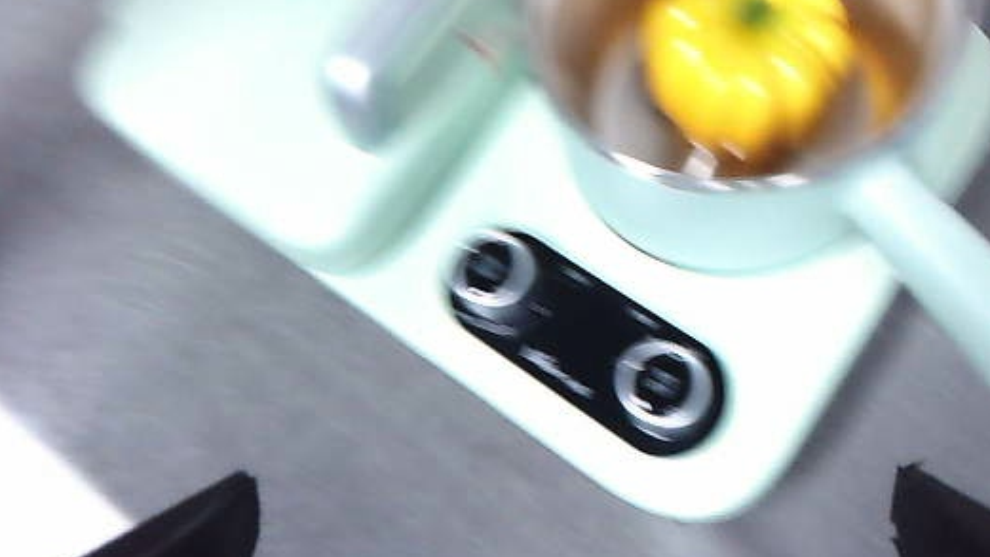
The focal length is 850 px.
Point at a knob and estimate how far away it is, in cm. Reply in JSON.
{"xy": [662, 379], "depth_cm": 32.8}
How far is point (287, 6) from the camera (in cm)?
39.1
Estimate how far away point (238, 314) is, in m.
0.45
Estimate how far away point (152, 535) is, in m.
0.10
